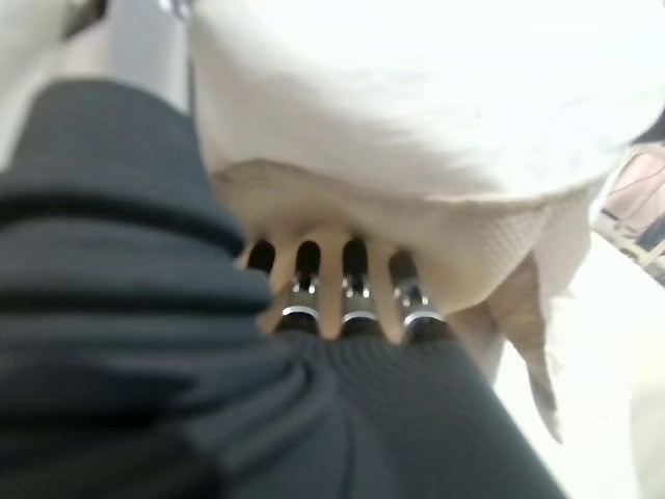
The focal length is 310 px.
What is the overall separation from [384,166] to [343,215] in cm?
2.3

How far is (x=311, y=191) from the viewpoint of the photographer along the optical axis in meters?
0.10

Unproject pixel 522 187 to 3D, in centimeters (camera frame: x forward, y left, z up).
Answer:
(10.3, -7.3, 2.0)

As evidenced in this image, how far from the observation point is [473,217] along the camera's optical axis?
0.346ft

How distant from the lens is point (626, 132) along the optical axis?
0.11 metres

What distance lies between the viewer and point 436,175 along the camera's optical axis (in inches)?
3.85

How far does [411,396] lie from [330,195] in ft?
0.22

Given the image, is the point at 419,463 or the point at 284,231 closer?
the point at 419,463

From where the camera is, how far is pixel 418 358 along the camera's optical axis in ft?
0.23

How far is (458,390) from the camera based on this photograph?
62mm

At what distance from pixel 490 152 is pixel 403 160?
2.9 cm

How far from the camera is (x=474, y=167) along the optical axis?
0.322ft

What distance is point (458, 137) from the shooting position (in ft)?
0.31

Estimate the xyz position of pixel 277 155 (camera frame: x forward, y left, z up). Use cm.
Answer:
(9.6, 0.8, 2.9)

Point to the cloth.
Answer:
[436, 94]

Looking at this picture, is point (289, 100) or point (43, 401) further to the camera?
point (289, 100)

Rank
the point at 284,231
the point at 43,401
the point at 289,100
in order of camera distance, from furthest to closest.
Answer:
the point at 284,231
the point at 289,100
the point at 43,401

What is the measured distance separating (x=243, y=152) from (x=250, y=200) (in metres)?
0.02
